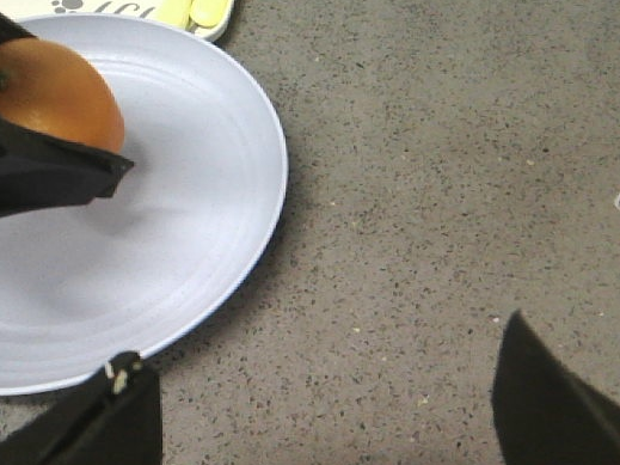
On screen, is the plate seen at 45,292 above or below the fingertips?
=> In the photo, the plate seen at 45,292 is above the fingertips.
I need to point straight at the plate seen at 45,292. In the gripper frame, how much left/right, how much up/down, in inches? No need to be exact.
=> The gripper should go 5 inches to the left and 2 inches down.
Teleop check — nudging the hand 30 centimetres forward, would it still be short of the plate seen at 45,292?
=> no
